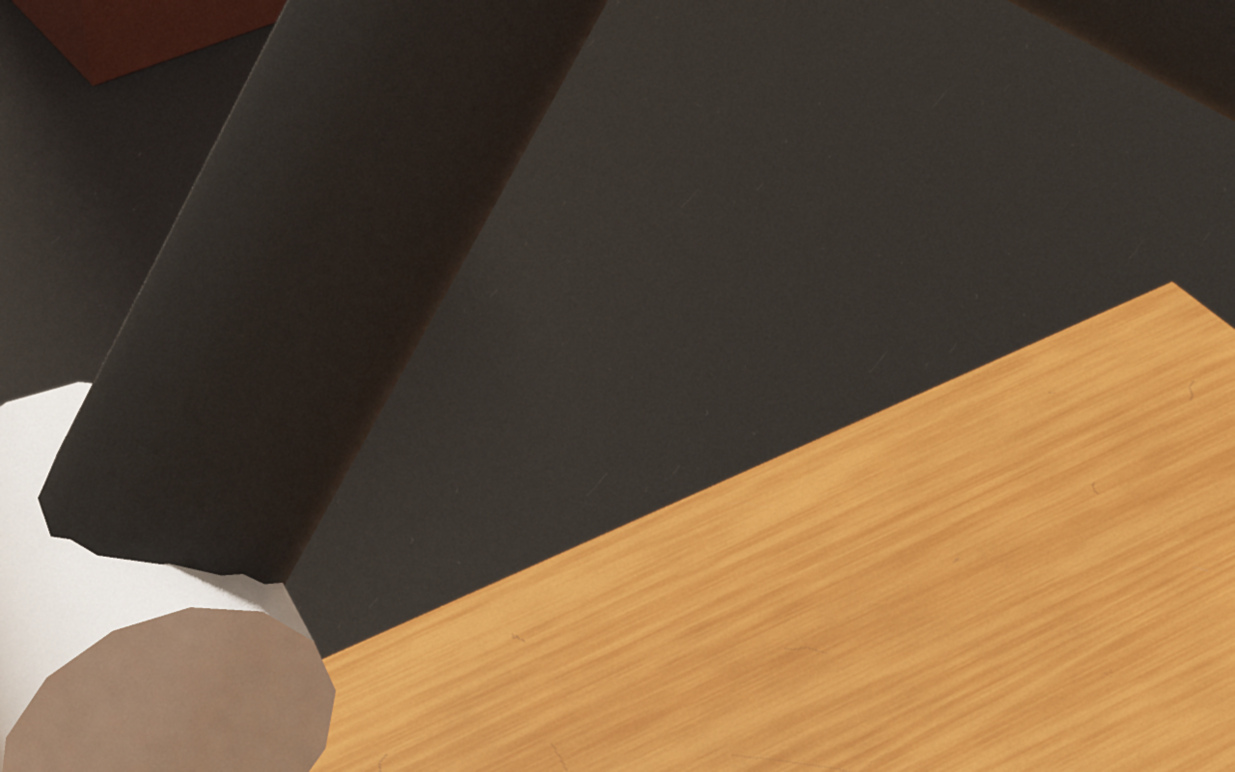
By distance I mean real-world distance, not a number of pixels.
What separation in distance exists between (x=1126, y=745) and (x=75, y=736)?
272 millimetres

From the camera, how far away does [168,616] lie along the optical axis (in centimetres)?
56.6

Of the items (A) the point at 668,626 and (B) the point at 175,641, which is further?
(A) the point at 668,626

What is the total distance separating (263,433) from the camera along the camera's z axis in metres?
0.57

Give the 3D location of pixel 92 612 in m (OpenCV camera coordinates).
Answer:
(-0.092, 0.040, 0.568)

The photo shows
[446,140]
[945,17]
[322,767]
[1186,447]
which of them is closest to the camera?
[446,140]

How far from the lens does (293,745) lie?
0.60 meters

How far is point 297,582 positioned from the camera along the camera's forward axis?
82.01 inches

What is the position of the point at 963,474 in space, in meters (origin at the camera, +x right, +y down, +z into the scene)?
(0.087, 0.022, 0.816)

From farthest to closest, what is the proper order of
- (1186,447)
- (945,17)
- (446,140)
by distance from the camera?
(945,17) > (1186,447) > (446,140)

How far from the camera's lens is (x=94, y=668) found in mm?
566

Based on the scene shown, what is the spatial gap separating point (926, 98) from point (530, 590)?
1759 millimetres

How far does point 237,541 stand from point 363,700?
18.5 centimetres

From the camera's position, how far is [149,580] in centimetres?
57.3

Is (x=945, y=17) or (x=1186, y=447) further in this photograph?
(x=945, y=17)

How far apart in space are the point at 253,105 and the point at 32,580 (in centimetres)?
9.6

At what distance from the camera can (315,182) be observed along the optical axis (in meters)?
0.55

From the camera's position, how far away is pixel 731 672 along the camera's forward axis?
0.76 metres

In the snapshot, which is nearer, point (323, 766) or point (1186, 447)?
point (323, 766)

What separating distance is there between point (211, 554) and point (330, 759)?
0.569 feet

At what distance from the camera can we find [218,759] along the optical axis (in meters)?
0.59

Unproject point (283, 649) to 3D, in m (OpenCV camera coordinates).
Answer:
(-0.060, 0.048, 0.583)

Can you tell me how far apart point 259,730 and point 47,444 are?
0.07 metres
